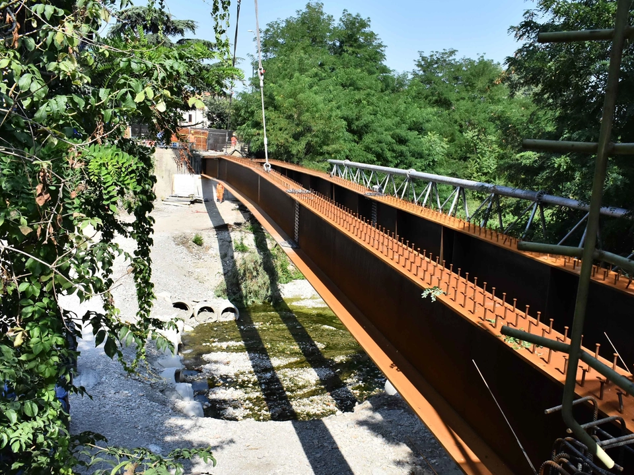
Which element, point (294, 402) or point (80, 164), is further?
point (294, 402)

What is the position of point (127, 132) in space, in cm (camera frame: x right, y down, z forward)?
(-153, -86, 466)

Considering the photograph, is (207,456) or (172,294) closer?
(207,456)

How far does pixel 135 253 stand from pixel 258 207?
1382 centimetres

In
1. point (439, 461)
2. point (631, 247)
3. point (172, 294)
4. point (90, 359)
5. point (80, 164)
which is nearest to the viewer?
point (80, 164)

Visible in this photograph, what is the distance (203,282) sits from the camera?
23.9 metres

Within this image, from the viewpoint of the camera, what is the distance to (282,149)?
3403 cm

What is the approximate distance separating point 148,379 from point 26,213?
435 inches

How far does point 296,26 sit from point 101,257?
4751cm

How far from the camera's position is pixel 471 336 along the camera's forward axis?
4850mm

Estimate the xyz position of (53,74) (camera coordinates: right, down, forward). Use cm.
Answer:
(-162, -101, 358)

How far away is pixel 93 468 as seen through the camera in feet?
26.7

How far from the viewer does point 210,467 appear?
9.17 m

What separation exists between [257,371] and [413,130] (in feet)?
88.8

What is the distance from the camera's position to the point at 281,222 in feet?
49.8

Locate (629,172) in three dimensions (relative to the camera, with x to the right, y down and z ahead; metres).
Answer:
(5.48, -1.14, 9.47)

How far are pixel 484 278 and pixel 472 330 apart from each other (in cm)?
438

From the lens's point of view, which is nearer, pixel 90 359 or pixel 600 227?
pixel 600 227

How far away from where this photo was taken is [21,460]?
130 inches

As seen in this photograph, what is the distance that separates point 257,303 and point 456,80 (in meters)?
36.2

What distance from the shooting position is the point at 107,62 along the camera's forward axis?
12.5ft

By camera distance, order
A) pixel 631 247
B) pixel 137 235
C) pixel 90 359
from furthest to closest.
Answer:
1. pixel 90 359
2. pixel 631 247
3. pixel 137 235

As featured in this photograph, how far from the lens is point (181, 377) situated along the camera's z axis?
14.9 m
